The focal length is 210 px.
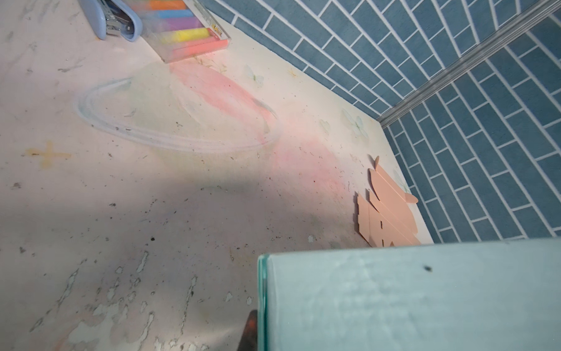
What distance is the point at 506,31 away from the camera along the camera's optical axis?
660 mm

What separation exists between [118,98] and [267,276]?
244 millimetres

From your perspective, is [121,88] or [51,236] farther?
[121,88]

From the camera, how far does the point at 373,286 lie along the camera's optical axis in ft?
0.229

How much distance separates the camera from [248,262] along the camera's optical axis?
0.222 metres

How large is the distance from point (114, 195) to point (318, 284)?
0.616 ft

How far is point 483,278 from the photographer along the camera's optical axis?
0.075 m

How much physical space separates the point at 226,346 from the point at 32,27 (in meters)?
0.326

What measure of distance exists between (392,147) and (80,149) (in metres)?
0.912

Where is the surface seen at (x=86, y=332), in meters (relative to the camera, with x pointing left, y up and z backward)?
(0.130, -0.097, -0.122)

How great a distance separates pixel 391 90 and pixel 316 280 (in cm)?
84.2

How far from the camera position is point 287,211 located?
0.298 m

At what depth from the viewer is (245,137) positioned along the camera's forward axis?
312mm

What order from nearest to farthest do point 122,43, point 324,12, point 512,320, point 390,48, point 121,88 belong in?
point 512,320
point 121,88
point 122,43
point 324,12
point 390,48

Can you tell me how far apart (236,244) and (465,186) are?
75.4 centimetres

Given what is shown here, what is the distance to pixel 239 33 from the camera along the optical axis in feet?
1.453

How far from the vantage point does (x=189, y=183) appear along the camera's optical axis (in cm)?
22.1

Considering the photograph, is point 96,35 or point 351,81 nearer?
point 96,35

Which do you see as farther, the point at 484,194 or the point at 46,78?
the point at 484,194

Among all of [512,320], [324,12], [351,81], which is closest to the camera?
[512,320]

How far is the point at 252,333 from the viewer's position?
0.235ft

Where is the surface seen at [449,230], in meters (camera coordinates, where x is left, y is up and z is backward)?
(-0.523, -0.164, -0.680)

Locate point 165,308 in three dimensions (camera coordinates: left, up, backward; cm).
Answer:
(9.4, -10.1, -15.5)
